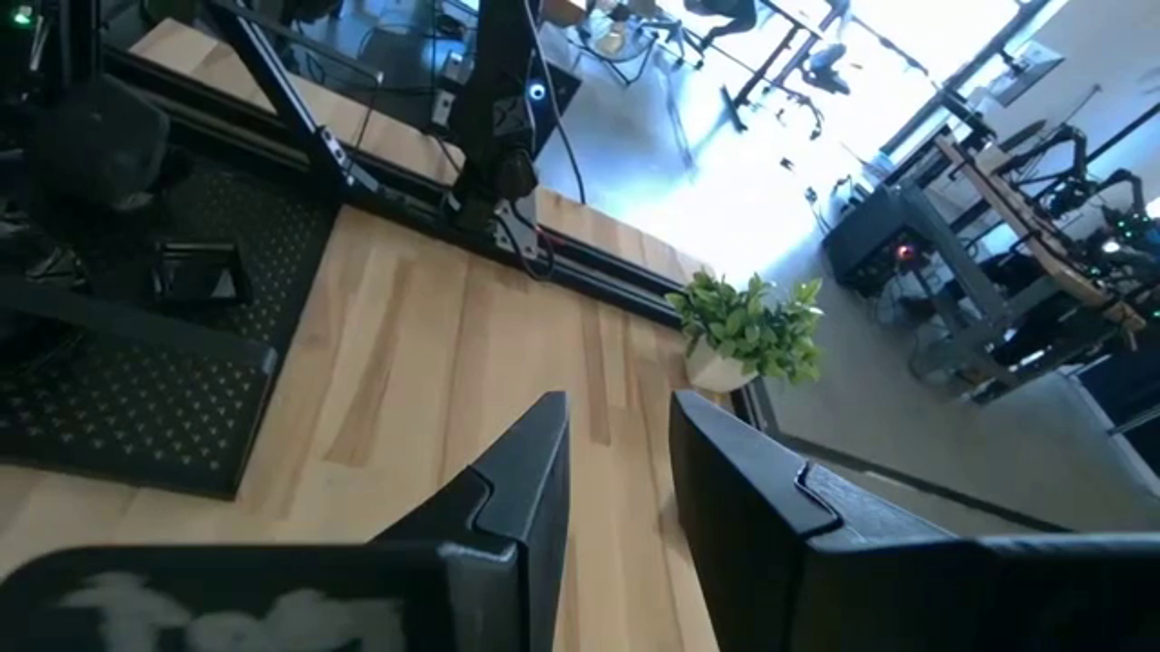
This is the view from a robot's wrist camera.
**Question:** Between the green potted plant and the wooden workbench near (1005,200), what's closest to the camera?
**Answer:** the green potted plant

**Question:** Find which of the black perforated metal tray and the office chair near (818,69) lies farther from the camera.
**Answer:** the office chair

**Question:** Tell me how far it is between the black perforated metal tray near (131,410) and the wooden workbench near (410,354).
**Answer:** 8.0 inches

